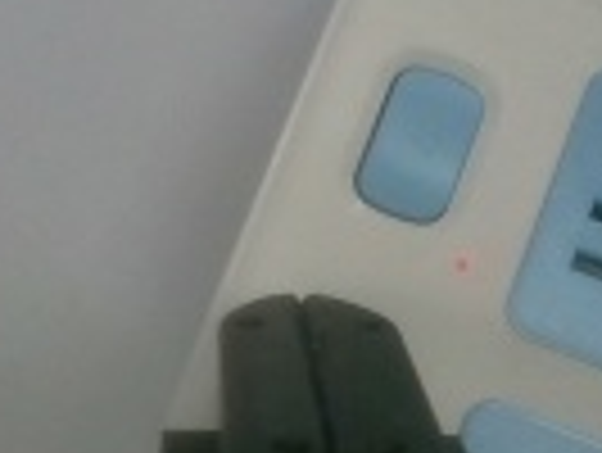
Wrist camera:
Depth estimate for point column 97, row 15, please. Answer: about 15.1 cm
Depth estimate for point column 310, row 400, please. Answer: about 8.2 cm
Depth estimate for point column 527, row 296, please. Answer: about 11.7 cm
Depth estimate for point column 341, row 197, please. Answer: about 11.9 cm
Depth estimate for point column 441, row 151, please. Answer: about 12.0 cm
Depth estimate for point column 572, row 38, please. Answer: about 12.5 cm
